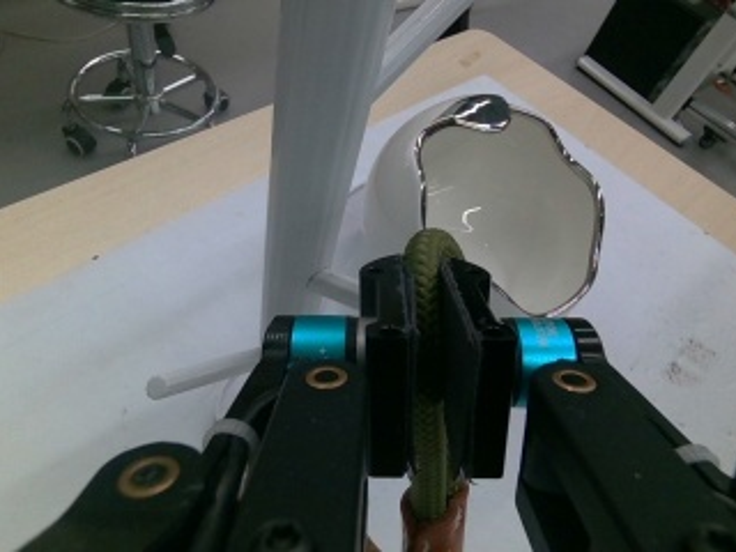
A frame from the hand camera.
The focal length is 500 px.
Camera distance of the post @ (323,139)?
[A] 0.11 m
[B] 0.05 m
[A]
Say which is more distant from the camera: the surface at (240,97) or the surface at (217,353).
[A] the surface at (240,97)
[B] the surface at (217,353)
[A]
I wonder if the surface at (323,88) is further away from the camera than the surface at (254,74).
[A] Yes
[B] No
[B]
Of the surface at (679,81) and the surface at (28,72), which is a longer way from the camera?
[A] the surface at (28,72)
[B] the surface at (679,81)
[B]
